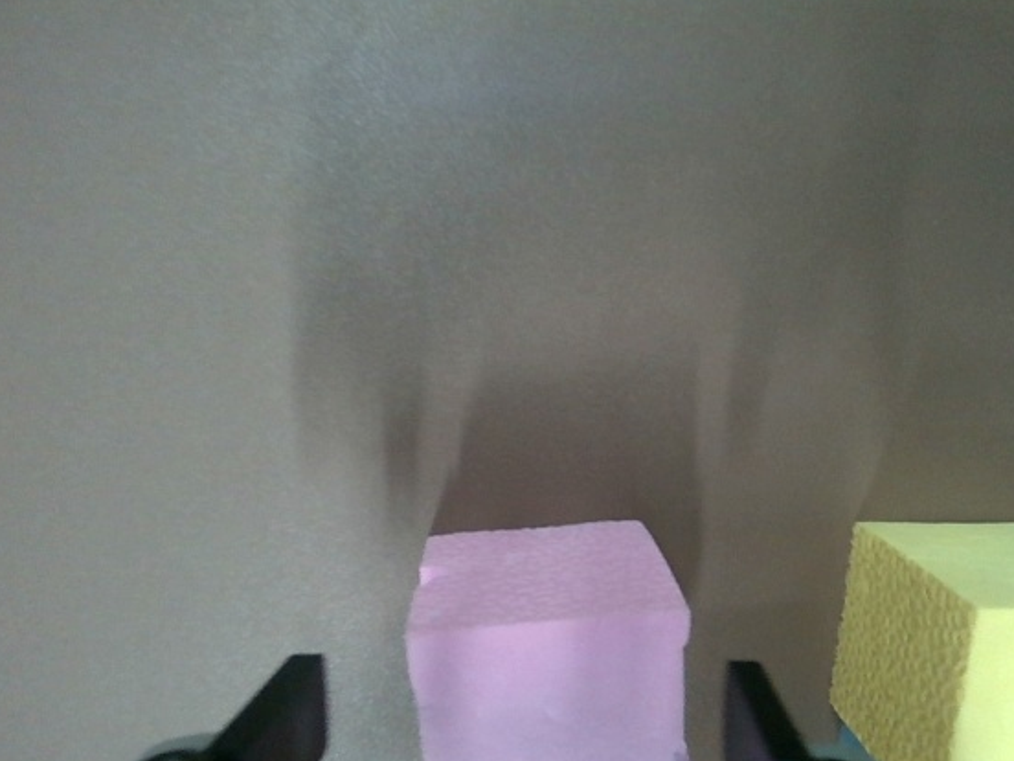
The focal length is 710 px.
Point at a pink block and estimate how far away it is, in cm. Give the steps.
Position in the image: (548, 635)
Opposite edges: (418, 698), (683, 692)
Span in pixels = sqrt((683 - 418)^2 + (698 - 692)^2) = 265 px
Actual span ≈ 5.2 cm
Depth = focal length * actual span / span in pixels = 710 * 5.2 / 265 = 13.9 cm
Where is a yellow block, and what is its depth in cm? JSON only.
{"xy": [996, 653], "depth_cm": 15.4}
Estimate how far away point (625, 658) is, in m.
0.14
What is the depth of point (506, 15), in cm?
16.9
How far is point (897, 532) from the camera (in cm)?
20.0
